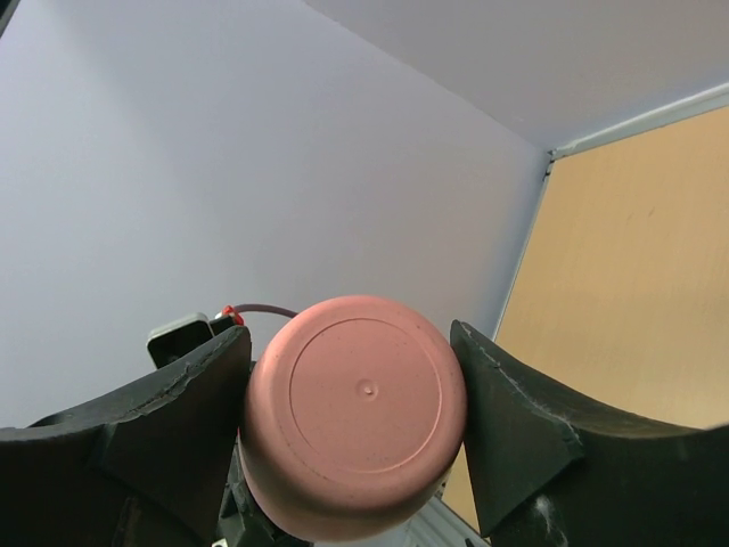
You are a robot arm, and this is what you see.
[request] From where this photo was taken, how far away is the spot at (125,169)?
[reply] I'd say 0.664 metres.
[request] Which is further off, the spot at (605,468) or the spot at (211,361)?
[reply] I think the spot at (211,361).
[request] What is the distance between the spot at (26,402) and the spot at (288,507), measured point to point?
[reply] Around 0.712 metres.
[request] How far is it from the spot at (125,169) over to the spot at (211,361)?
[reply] I get 0.667 metres.
